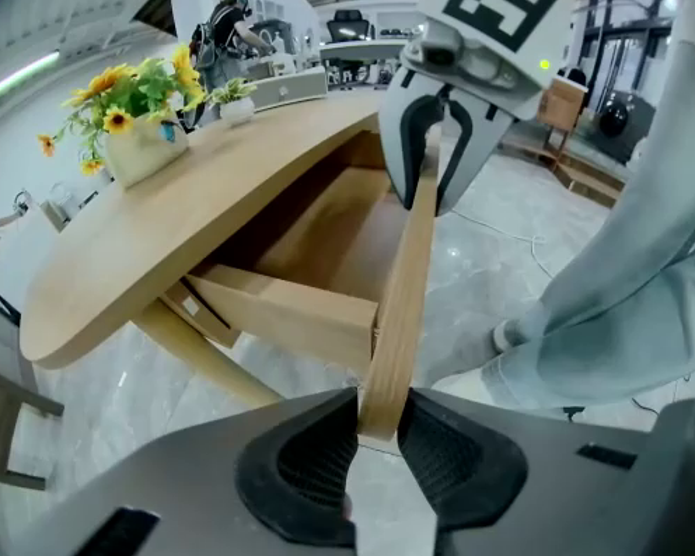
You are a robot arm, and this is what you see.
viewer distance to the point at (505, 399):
12.1 inches
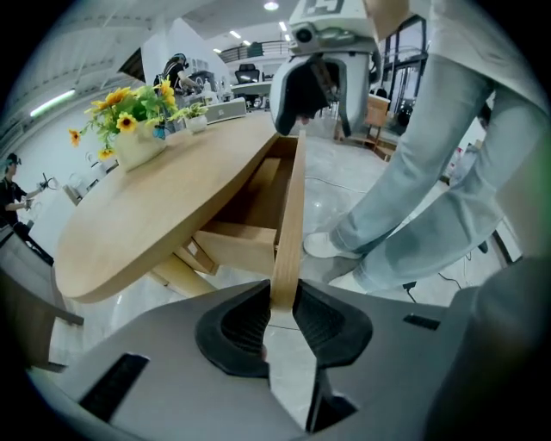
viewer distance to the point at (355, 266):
19.6 inches
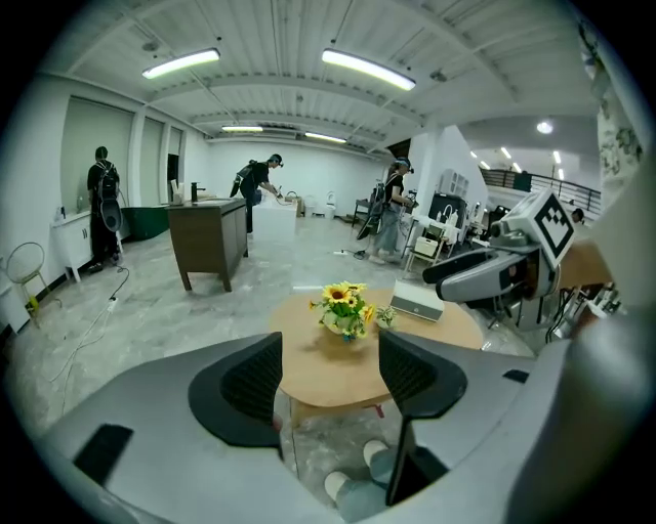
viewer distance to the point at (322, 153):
174.4 inches
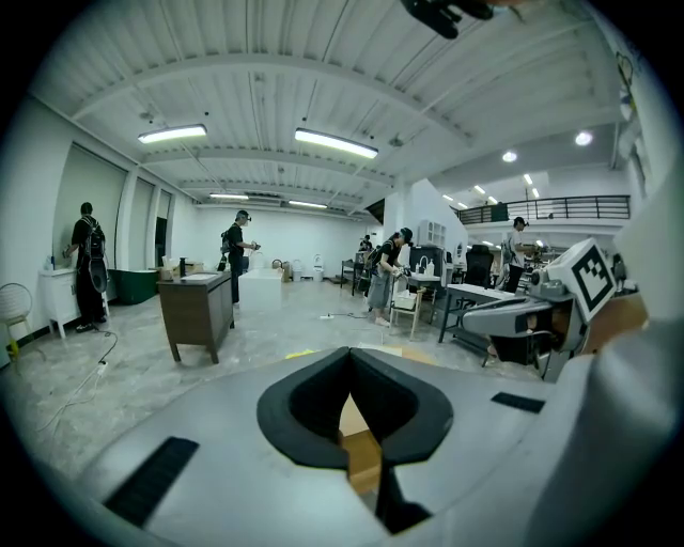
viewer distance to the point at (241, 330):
70.1 inches
